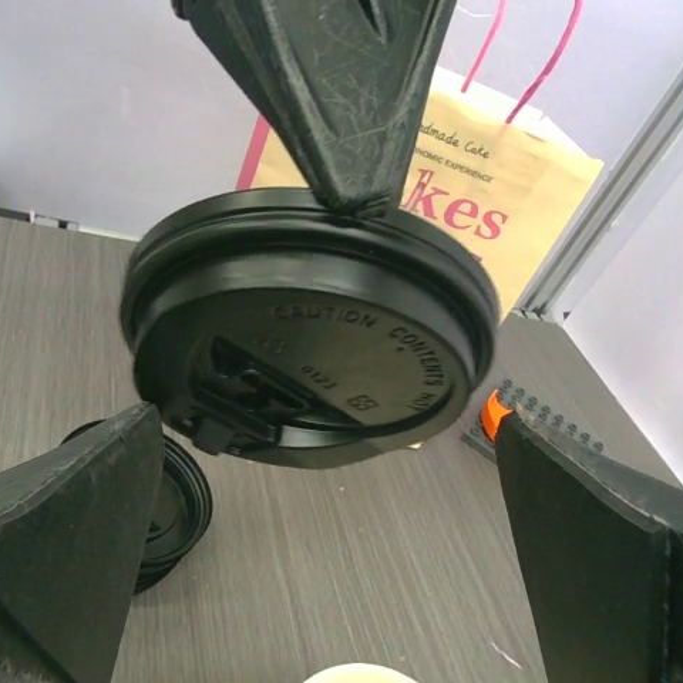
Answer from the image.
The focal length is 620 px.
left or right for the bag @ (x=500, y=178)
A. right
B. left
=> A
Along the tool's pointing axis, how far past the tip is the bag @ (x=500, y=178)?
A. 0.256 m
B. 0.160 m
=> A
